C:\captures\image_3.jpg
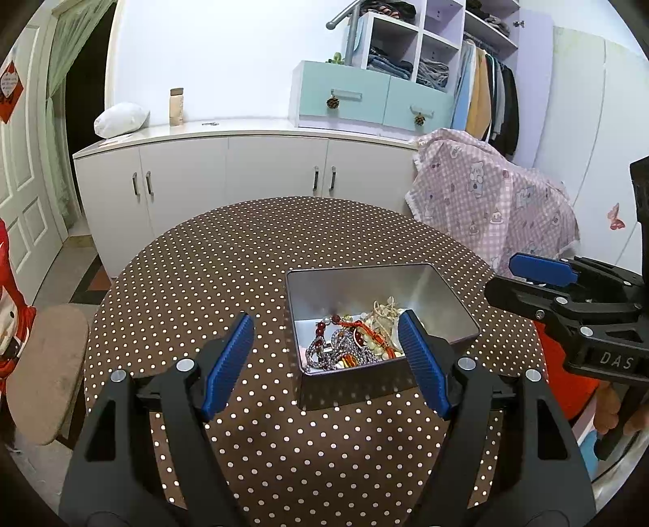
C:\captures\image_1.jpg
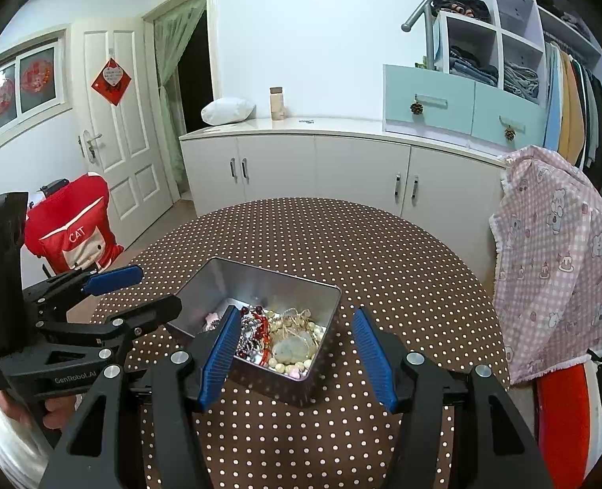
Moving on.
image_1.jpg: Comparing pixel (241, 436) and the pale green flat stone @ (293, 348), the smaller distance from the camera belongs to pixel (241, 436).
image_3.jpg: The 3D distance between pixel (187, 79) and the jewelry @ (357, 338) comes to 1421 mm.
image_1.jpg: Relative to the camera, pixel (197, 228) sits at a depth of 431 mm.
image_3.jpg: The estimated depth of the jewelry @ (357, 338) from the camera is 221 mm.
